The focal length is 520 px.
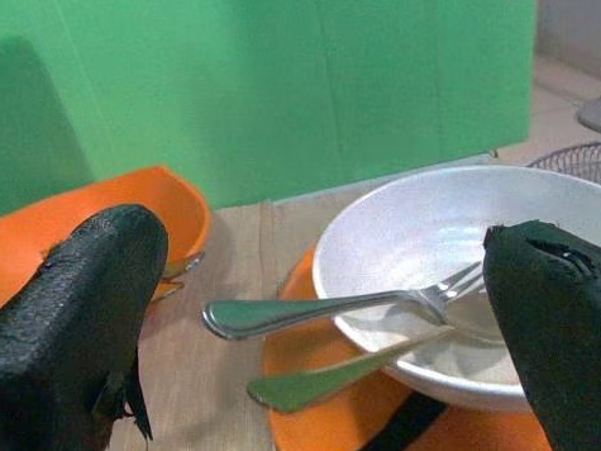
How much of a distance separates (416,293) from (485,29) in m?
0.246

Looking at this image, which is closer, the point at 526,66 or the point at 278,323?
the point at 278,323

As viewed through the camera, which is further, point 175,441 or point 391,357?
point 175,441

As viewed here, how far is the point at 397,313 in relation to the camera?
272 mm

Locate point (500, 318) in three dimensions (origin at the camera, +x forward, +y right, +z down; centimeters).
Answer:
(9.8, 3.7, 1.7)

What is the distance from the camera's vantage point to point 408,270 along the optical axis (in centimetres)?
30.5

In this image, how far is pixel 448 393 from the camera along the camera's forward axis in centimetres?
19.2

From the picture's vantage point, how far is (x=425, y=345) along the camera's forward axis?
25.5 cm

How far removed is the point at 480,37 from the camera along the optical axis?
0.409 m

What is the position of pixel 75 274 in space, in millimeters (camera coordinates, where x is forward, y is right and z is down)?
(70, -31, 7)

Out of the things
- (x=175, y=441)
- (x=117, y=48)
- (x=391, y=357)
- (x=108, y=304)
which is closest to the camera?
(x=108, y=304)

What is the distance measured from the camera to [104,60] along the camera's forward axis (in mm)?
380

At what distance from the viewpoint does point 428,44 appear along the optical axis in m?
0.406

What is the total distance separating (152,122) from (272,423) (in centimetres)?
25.9

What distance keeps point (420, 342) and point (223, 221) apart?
0.244m

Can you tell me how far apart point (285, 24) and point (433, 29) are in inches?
4.59

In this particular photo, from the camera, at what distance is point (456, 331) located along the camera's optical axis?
0.833 feet

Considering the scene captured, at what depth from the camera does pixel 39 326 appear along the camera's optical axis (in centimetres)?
6.2

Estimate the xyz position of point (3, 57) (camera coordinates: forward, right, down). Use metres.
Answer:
(0.370, -0.222, -0.125)

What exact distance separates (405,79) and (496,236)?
13.60 inches

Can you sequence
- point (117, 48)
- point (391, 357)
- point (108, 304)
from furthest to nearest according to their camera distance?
1. point (117, 48)
2. point (391, 357)
3. point (108, 304)

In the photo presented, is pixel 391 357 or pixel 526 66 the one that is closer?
pixel 391 357
